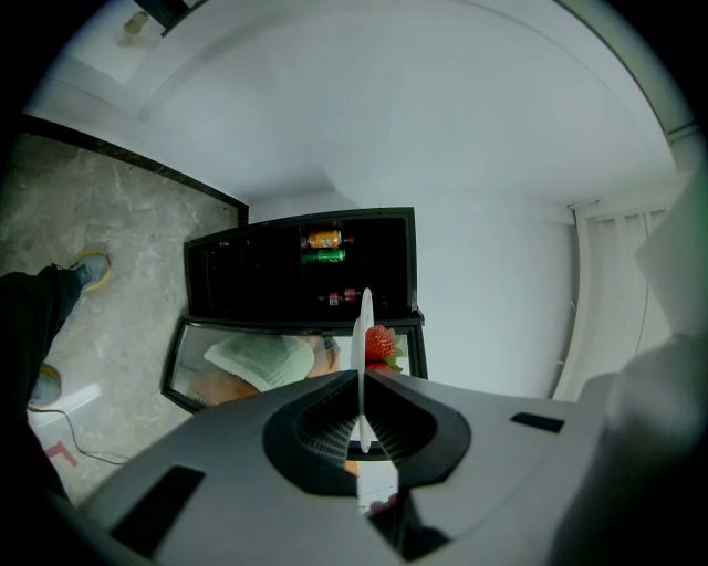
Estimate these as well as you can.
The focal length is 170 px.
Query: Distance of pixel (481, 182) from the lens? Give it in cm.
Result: 68.4
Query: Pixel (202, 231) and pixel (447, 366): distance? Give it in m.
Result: 1.702
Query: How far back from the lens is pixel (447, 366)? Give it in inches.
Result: 35.9
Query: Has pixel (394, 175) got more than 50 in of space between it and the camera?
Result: No.
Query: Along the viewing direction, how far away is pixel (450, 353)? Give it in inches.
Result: 35.6
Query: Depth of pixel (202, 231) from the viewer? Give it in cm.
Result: 75.7
